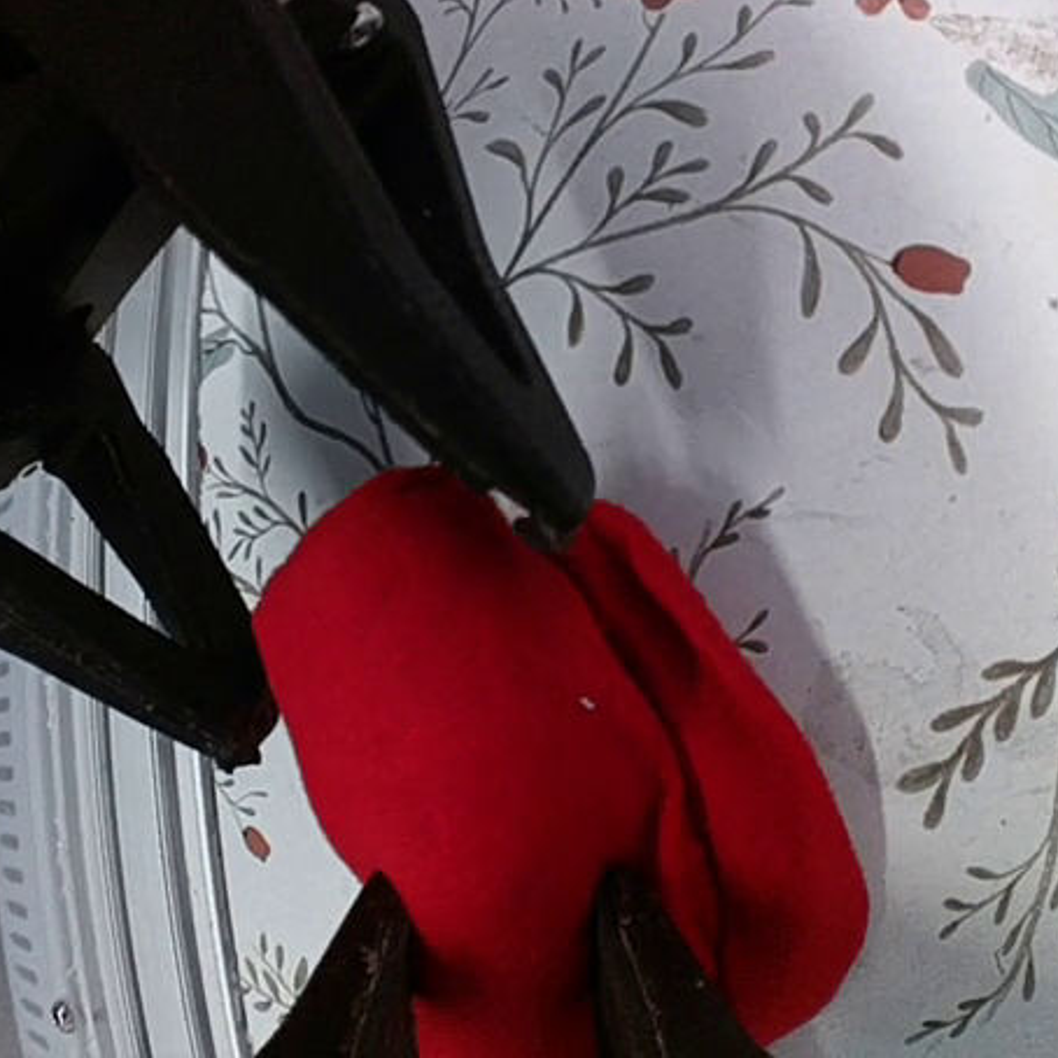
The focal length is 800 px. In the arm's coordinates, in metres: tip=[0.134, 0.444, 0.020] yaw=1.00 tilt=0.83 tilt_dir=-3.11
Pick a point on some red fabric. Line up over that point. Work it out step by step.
Red fabric: pixel (518, 721)
Going straight down, the gripper lands at: (508, 900)
Gap right in the image ≈ 0.012 m
Gap up in the image ≈ 0.026 m
Image right, in the arm's axes = (cos(yaw), sin(yaw)) = (cos(1.00), sin(1.00)) = (0.540, 0.841)
Image up, in the arm's axes = (-sin(yaw), cos(yaw)) = (-0.841, 0.540)
Move = gap right * image right + gap up * image up = 0.012 * (0.540, 0.841) + 0.026 * (-0.841, 0.540) = (-0.015, 0.024) m
Target = tip + move = (0.134, 0.444) + (-0.015, 0.024) = (0.119, 0.468) m
Distance to move = sqrt((-0.015)^2 + 0.024^2) = 0.028 m
Lined up before moving (within 0.02 m)? 0.028 >= 0.02, so no
